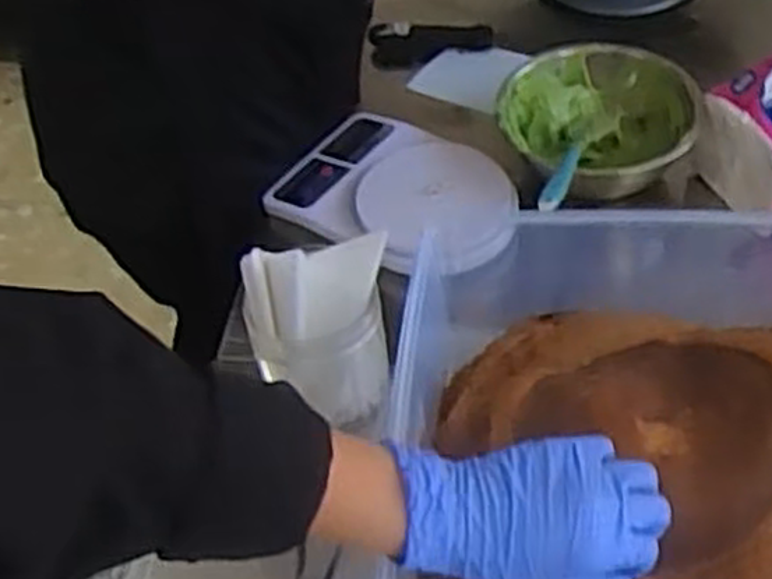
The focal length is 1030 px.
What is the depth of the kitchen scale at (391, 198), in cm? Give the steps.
Endpoints: (305, 155), (507, 247)
Real size ≈ 18.4 cm
Apparent size = √((507 − 305)² + (247 − 155)²) = 222 px
Depth = focal length × real size ÷ apparent size = 1030 × 18.4 ÷ 222 = 85.4 cm
